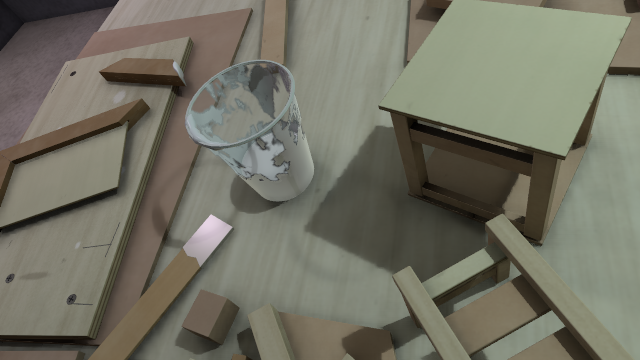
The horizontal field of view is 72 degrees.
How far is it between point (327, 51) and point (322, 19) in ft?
0.223

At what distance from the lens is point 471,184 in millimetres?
372

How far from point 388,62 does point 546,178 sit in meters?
0.268

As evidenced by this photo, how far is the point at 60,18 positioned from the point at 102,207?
311.9 cm

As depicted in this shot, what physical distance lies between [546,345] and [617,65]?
282mm

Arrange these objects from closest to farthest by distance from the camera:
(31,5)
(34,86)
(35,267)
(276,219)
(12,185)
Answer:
(276,219), (35,267), (12,185), (34,86), (31,5)

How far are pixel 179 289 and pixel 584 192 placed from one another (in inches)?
13.61

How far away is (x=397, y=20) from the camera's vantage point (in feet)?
1.747

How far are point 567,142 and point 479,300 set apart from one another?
0.333 ft

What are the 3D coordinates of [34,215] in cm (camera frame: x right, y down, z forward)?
(-31.0, 3.8, 48.1)

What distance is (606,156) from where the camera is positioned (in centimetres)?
35.5

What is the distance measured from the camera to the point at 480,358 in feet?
0.984

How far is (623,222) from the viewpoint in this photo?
0.323m

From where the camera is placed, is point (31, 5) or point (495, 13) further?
point (31, 5)

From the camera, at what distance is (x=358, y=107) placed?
469 mm

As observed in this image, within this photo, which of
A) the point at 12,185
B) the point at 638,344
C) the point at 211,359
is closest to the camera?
the point at 638,344

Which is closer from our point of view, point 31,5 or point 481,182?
point 481,182

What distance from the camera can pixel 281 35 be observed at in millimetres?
562

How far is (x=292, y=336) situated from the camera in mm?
338

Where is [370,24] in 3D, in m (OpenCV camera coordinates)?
(0.062, -0.190, 0.543)

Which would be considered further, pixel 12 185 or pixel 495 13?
pixel 12 185

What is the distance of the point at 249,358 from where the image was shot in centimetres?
34.1

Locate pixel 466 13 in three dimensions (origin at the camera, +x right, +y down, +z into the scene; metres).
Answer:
(0.108, -0.123, 0.327)
